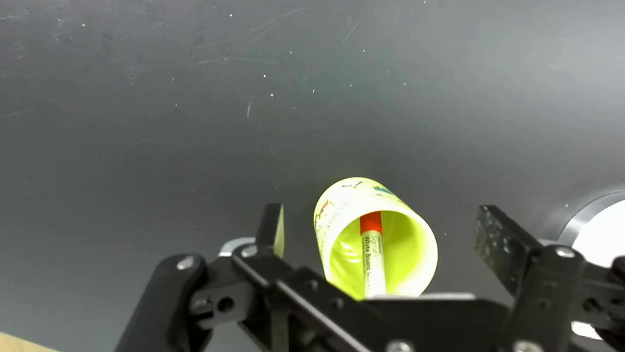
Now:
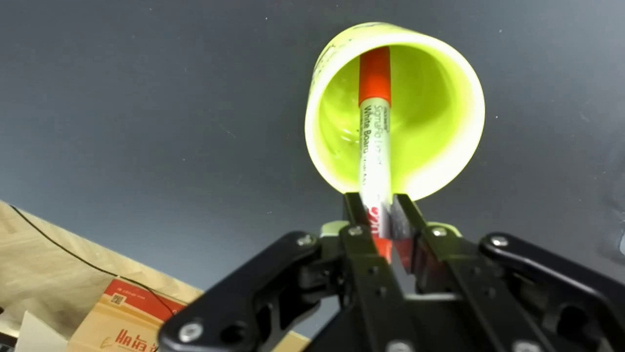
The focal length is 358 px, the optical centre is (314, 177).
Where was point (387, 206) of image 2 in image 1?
hidden
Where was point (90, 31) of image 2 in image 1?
[148, 209]
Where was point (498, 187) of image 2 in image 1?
[459, 284]
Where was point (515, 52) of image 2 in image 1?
[448, 191]
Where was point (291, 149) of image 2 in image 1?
hidden
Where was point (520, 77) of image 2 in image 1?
[455, 206]
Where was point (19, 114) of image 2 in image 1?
[82, 275]
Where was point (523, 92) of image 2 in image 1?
[460, 215]
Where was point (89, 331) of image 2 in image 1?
out of view
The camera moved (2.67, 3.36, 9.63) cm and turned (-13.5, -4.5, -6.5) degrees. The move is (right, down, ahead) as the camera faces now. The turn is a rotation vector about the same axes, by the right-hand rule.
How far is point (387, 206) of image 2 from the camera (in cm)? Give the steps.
Match in image 1: hidden, so can't triangulate
Estimated depth ≈ 17.1 cm
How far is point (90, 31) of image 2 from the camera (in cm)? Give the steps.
Match in image 1: (148, 209)
Lens distortion: small
With the camera's turn undone = (148, 209) rotated by (13.5, 4.5, 6.5) degrees = (182, 107)
Shift in x = 182 − 90 = 92 px
Pixels from centre = 182 − 314 = -132 px
Depth = (focal length × move right − pixels from centre × move ahead) ÷ shift = (358 × 2.67 − (-132) × 9.63) ÷ 92 = (955.86 − (-1271.16)) ÷ 92 = 2227.02 ÷ 92 = 24.2 cm
